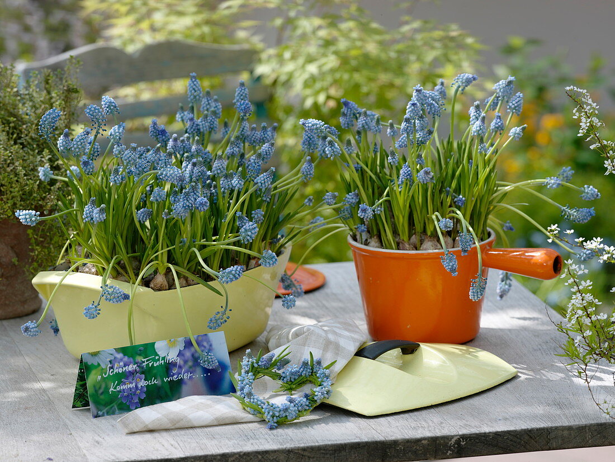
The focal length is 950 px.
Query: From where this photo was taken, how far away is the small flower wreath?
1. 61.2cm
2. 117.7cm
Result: 2.
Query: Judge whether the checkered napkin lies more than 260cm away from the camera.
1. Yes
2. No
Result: 2.
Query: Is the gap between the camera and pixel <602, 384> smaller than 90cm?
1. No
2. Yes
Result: 1.
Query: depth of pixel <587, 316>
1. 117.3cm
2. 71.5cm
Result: 1.
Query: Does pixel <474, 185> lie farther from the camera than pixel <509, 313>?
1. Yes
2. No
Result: 2.
